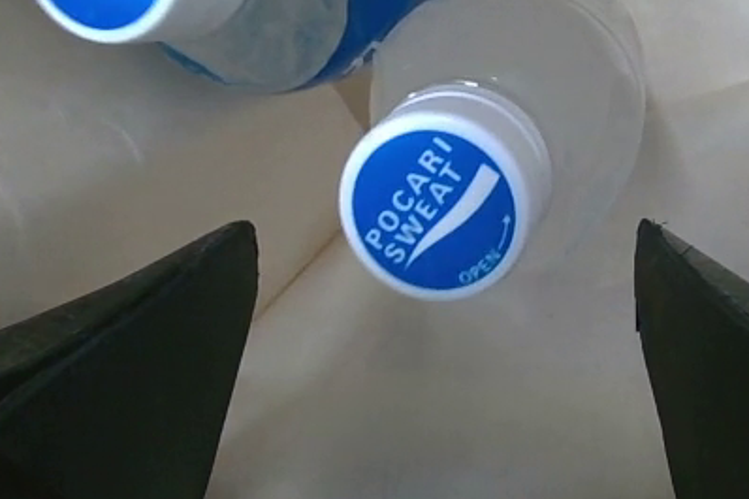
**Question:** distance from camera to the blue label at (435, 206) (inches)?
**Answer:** 4.3 inches

